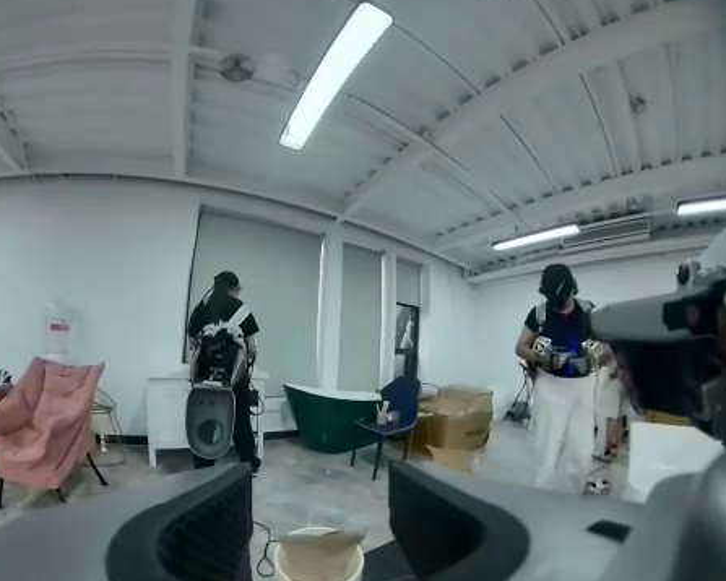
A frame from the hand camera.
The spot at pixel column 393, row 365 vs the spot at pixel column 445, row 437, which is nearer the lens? the spot at pixel column 445, row 437
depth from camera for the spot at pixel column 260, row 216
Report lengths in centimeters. approx. 277 centimeters
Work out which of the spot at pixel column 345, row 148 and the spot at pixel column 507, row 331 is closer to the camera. the spot at pixel column 345, row 148
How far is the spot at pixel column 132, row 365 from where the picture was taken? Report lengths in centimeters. approx. 163 centimeters
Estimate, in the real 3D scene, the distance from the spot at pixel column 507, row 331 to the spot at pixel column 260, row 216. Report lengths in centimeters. approx. 441 centimeters
